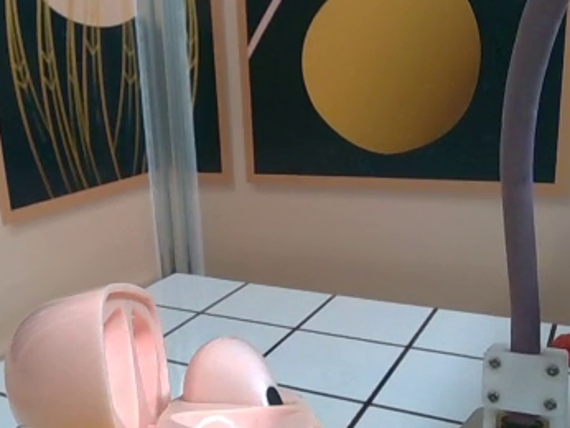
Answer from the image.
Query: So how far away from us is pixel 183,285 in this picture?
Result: 70.1 centimeters
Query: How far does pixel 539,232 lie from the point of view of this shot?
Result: 62.1 centimeters
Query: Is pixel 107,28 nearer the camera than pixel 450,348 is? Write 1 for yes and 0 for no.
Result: 0
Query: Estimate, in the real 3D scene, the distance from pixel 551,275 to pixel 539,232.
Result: 4.1 centimeters
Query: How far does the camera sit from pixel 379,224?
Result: 68.9 centimeters
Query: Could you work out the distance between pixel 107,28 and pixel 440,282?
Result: 43.3 centimeters
